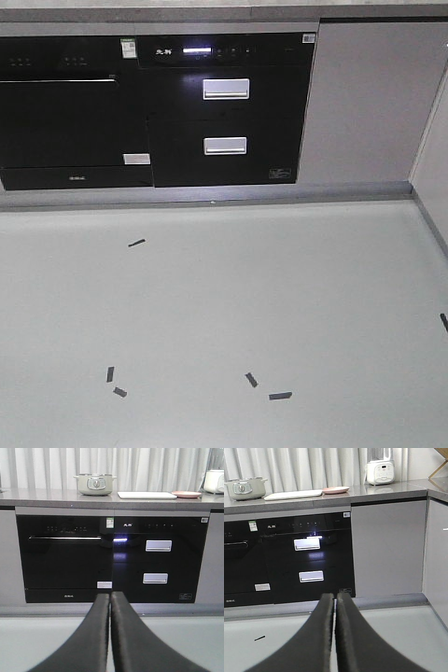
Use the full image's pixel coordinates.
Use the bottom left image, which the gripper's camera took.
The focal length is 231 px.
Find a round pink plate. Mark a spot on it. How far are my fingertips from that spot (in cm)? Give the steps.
Where the fingertips would meet: pixel (108, 607), depth ≈ 12.0 cm
Round pink plate: pixel (186, 494), depth ≈ 152.8 cm
Ahead = object depth − fingertip depth = 152.8 − 12.0 = 140.8 cm
Right of the fingertips ≈ 52.0 cm
Down from the fingertips ≈ -39.1 cm
Total distance = √(ahead² + right² + down²) = √(140.8² + 52.0² + (-39.1)²) = 155.1 cm
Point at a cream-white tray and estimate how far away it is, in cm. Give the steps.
Pixel: (146, 495)
Edges: (118, 495), (176, 495)
Apparent size = 176 − 118 = 58 px
True size ≈ 39.0 cm
Depth = focal length × true size / apparent size = 231 × 39.0 / 58 = 155.3 cm
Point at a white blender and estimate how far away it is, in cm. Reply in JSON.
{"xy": [220, 471], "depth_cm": 175.0}
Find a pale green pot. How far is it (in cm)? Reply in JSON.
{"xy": [95, 484], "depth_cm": 151.0}
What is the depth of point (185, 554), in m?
1.517
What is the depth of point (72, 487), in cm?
195.7
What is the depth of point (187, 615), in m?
1.694
